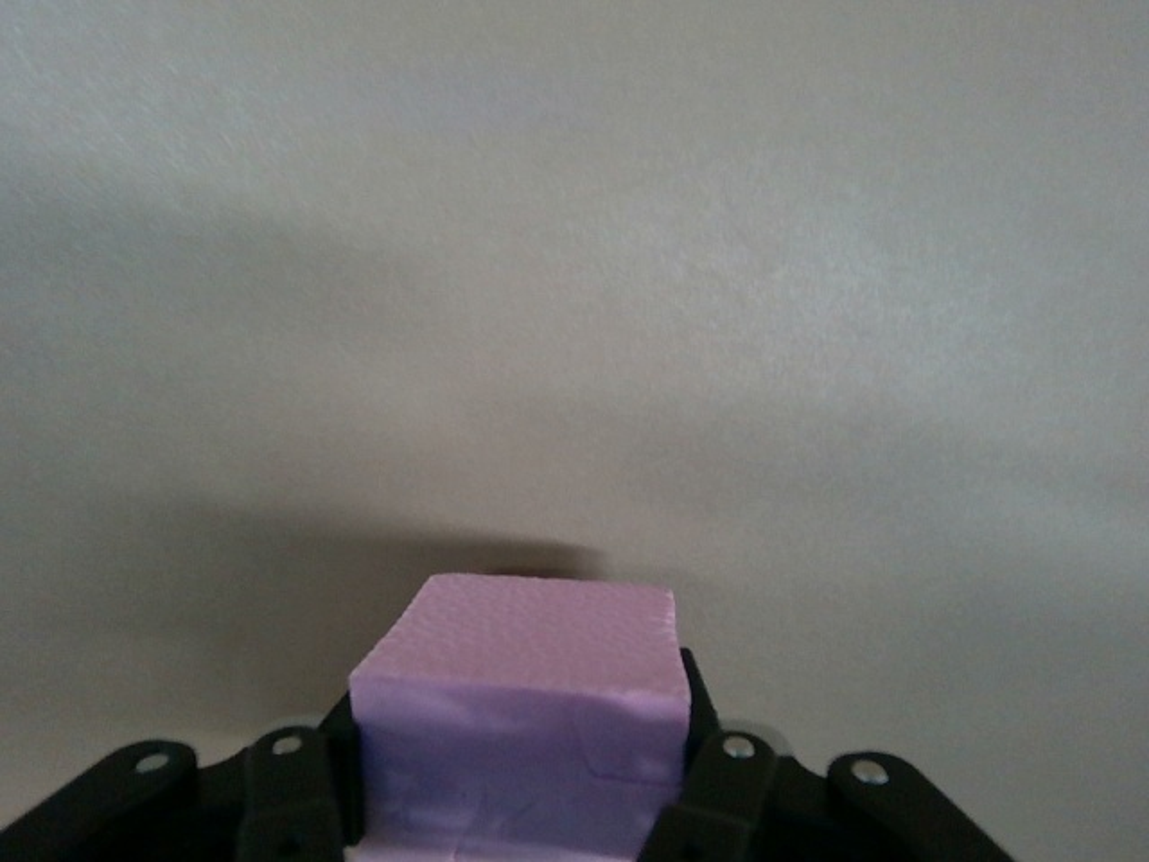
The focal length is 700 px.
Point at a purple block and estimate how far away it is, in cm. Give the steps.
Position in the image: (521, 704)
Edge pixels: (356, 718), (688, 718)
Apparent size = 688 - 356 = 332 px
Physical size ≈ 5.8 cm
Depth = focal length * physical size / apparent size = 700 * 5.8 / 332 = 12.2 cm
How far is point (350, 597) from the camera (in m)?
0.19
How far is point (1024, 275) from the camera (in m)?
0.20
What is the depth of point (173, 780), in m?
0.10
